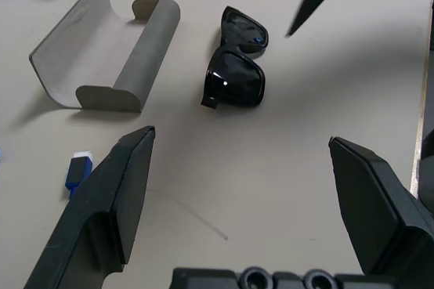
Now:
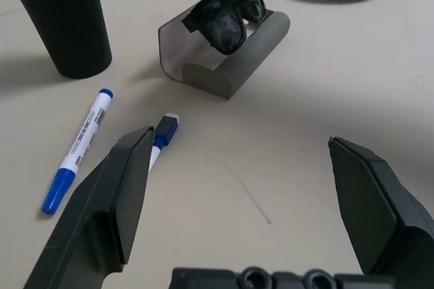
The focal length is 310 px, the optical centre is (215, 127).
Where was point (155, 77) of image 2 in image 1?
[46, 112]
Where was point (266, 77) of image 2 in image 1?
[173, 75]
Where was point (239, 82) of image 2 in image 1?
[145, 91]
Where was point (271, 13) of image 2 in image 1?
[156, 2]
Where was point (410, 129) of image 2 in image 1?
[325, 90]
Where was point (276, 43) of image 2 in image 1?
[171, 34]
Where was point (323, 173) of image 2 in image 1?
[262, 164]
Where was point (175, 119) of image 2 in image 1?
[86, 157]
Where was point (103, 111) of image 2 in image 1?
out of view
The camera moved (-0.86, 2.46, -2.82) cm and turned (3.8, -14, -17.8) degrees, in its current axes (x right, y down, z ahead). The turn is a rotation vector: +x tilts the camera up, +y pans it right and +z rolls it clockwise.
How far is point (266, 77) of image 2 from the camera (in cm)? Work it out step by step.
Same point in image 1: (173, 75)
Lens distortion: small
Corrected for the turn = (173, 75) rotated by (-3.8, 14, 17.8) degrees = (263, 97)
Shift in y = 97 - 77 = 20 px
Pixels from centre = 97 - 127 = -30 px
Depth = (focal length × move down - pixels from centre × move ahead) / shift = (310 × 2.46 - (-30) × (-2.82)) / 20 = (762.6 - 84.6) / 20 = 678 / 20 = 33.9 cm
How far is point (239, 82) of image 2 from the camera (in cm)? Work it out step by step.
Same point in image 1: (145, 91)
Lens distortion: small
Corrected for the turn = (145, 91) rotated by (-3.8, 14, 17.8) degrees = (232, 104)
Shift in y = 104 - 82 = 22 px
Pixels from centre = 104 - 127 = -23 px
Depth = (focal length × move down - pixels from centre × move ahead) / shift = (310 × 2.46 - (-23) × (-2.82)) / 22 = (762.6 - 64.86) / 22 = 697.74 / 22 = 31.7 cm
